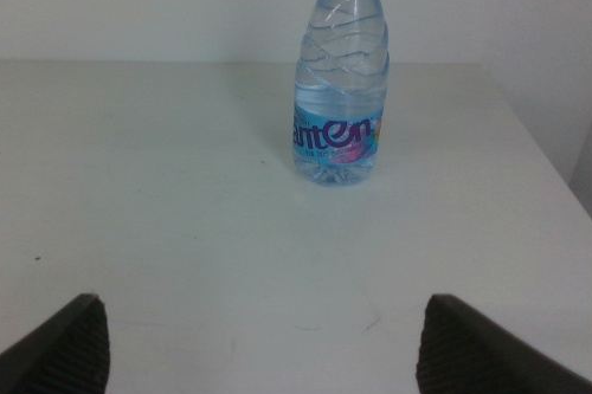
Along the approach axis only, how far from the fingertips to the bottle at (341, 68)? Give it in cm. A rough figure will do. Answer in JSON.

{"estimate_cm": 26}

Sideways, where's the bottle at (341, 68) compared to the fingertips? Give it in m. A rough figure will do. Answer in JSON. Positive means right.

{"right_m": 0.06}

